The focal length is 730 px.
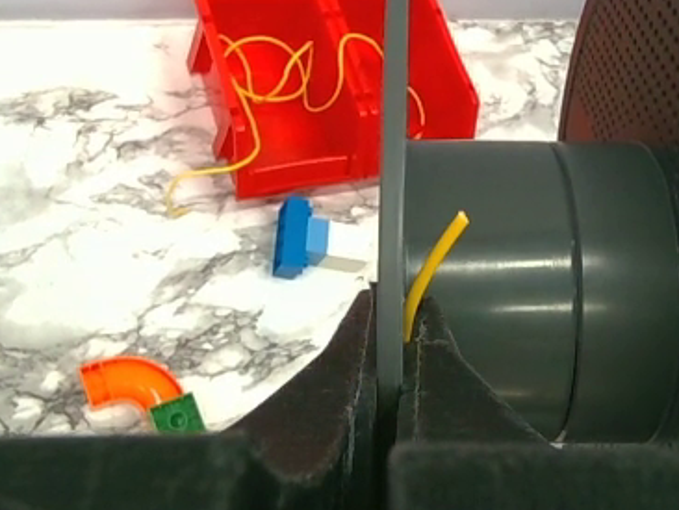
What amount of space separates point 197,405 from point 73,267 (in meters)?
0.14

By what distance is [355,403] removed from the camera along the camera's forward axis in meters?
0.09

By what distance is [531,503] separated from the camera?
32 mm

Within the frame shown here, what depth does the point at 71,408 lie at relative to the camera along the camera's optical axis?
558 millimetres

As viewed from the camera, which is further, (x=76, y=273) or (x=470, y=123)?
(x=470, y=123)

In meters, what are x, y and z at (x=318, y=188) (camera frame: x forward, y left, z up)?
(0.687, 0.018, 0.063)

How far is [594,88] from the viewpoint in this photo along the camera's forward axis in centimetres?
20.4

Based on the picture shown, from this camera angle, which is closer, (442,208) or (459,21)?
(442,208)

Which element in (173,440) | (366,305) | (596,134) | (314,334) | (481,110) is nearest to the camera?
(173,440)

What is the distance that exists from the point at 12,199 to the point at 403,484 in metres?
0.62

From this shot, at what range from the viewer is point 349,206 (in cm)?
69.0

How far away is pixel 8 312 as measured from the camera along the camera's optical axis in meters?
0.57

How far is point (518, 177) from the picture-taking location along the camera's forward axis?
162mm

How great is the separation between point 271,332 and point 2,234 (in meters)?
0.22

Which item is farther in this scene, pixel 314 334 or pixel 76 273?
pixel 314 334

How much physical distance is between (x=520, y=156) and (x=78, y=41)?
0.59 m

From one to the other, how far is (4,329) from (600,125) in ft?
1.60

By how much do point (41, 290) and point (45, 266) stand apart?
19 millimetres

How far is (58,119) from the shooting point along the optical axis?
63.1cm

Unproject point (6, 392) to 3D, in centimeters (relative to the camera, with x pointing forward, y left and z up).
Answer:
(54.8, 23.2, -9.6)

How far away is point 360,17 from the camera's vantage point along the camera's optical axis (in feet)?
2.33

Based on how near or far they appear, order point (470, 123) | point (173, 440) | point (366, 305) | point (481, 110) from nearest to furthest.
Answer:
point (173, 440) → point (366, 305) → point (470, 123) → point (481, 110)

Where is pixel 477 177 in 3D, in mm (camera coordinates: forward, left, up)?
(163, -32, 18)
